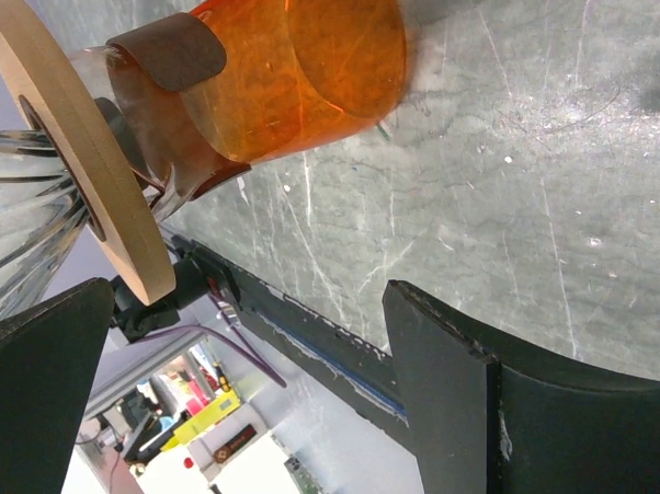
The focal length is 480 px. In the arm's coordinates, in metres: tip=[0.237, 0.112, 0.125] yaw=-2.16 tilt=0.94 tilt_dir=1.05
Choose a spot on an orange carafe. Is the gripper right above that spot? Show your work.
Orange carafe: at (304, 23)
Where the gripper would land: (486, 137)
Offset right in the picture ≈ -0.064 m
Offset up in the picture ≈ 0.034 m
Picture right, in the arm's axes = (cos(yaw), sin(yaw)) = (cos(-2.16), sin(-2.16)) = (-0.556, -0.831)
Picture up, in the arm's axes = (-sin(yaw), cos(yaw)) = (0.831, -0.556)
Move = offset right × picture right + offset up × picture up = -0.064 × (-0.556, -0.831) + 0.034 × (0.831, -0.556) = (0.064, 0.034) m
Target = tip + move = (0.237, 0.112) + (0.064, 0.034) = (0.301, 0.146) m
Distance to move = √(0.064² + 0.034²) = 0.072 m
Lined up (within 0.02 m)? 0.072 ≥ 0.02, so no
